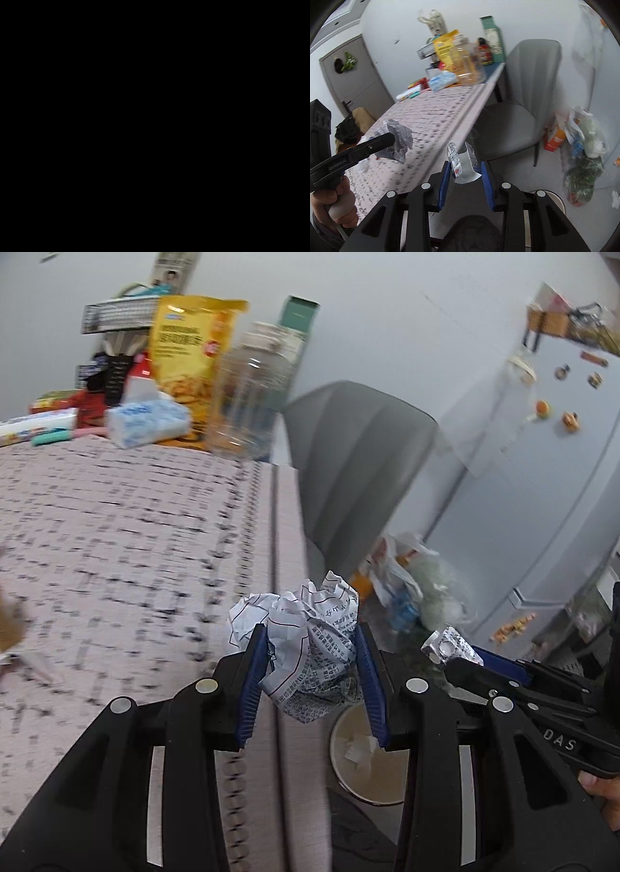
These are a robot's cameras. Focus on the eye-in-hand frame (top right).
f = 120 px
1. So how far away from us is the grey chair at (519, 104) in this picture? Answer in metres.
approximately 0.77 metres
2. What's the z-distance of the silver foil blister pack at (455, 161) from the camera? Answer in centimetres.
approximately 12 centimetres
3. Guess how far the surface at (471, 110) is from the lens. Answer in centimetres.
approximately 33 centimetres
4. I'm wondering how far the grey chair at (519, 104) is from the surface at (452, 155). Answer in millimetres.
approximately 783 millimetres
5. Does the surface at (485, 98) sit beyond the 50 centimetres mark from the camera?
no
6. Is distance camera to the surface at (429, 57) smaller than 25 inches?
no
